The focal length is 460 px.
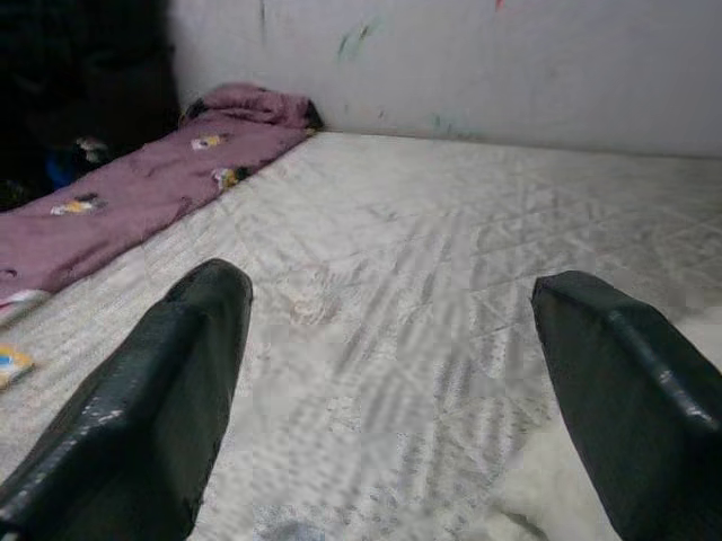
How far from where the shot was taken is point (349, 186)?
1123 millimetres

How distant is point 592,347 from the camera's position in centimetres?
7.9

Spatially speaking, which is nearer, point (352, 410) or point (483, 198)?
point (352, 410)

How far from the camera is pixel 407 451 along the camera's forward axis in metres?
0.497

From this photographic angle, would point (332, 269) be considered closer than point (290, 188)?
Yes

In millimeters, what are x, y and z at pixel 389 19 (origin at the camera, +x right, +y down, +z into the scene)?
(84, -710, 1310)

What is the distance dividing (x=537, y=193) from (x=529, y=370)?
580 millimetres

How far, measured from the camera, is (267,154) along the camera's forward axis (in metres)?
1.277

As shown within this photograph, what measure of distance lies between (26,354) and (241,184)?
0.631 m

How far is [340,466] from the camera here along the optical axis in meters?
0.485

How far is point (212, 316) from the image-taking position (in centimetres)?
7.6

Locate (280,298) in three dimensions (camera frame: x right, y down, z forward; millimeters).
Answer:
(-130, 49, 746)

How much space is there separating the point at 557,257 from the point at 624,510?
2.659 feet

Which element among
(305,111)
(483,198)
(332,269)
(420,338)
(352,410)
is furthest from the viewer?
(305,111)

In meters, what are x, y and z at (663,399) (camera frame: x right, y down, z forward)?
(0.041, 0.018, 0.063)

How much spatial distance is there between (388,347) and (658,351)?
577 millimetres

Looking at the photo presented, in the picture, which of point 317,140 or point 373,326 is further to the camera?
point 317,140

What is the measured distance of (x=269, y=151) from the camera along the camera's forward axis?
1.294 metres

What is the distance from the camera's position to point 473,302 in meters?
0.717

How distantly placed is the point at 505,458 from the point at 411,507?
11.7cm

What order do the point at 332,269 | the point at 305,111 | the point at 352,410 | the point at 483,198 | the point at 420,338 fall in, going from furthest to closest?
the point at 305,111, the point at 483,198, the point at 332,269, the point at 420,338, the point at 352,410

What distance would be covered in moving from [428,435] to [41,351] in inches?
22.32

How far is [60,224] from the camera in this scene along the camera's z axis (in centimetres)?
96.8
